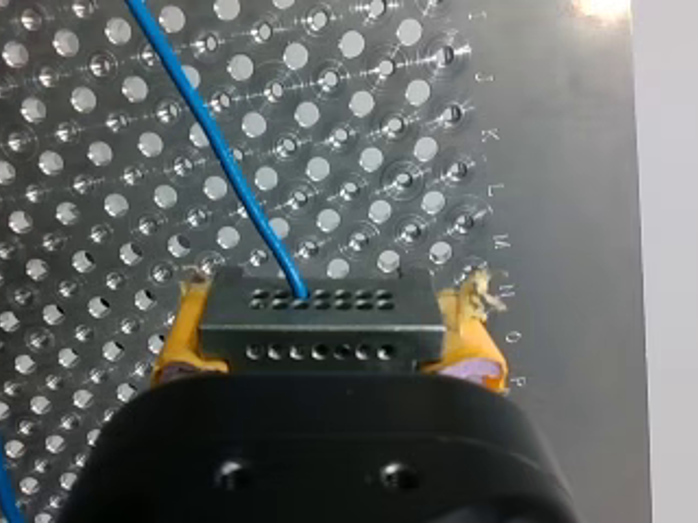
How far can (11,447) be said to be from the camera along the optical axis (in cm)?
29.0

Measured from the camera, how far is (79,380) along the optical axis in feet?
0.909

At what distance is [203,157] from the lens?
24.4 centimetres

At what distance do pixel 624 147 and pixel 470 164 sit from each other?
5.4 cm

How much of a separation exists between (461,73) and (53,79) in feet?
0.486

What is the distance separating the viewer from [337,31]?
22.9cm

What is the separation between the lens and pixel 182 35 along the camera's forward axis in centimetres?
23.1

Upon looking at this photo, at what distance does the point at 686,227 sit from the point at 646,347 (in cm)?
5.1

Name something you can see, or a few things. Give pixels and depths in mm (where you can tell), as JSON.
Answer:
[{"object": "perforated table", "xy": [22, 219], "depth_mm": 255}, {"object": "blue cable", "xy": [219, 153]}, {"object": "connector", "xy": [317, 317]}]

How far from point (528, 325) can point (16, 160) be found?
210mm

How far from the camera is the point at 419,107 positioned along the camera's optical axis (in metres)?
0.236

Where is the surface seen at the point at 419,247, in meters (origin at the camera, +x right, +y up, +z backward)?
(0.027, 0.005, -0.252)

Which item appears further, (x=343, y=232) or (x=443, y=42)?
(x=343, y=232)

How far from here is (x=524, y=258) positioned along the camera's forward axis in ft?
0.829

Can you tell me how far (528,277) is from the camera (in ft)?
0.836

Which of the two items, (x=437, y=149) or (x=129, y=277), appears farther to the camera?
(x=129, y=277)

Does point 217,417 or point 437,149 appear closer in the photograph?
point 217,417

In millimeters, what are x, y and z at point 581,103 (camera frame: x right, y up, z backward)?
(81, 55, -234)
